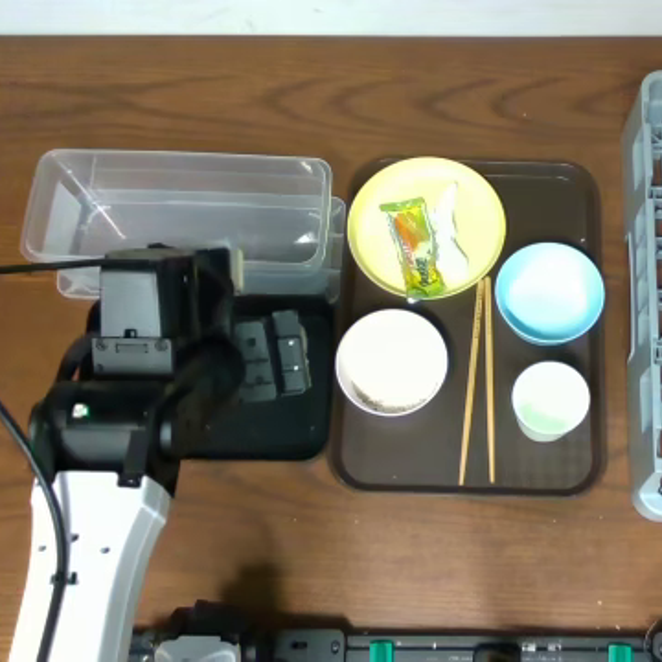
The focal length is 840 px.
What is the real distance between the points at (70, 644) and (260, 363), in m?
0.265
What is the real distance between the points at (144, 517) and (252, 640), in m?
0.273
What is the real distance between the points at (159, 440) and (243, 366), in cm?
16.6
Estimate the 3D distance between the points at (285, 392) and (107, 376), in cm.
16.7
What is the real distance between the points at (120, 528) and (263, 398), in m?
0.210
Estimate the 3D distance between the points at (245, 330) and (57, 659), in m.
0.281
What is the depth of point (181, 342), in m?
0.557
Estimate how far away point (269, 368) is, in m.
0.652
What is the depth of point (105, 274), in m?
0.520
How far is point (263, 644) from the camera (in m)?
0.725
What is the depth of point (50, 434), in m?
0.480
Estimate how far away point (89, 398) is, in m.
0.491
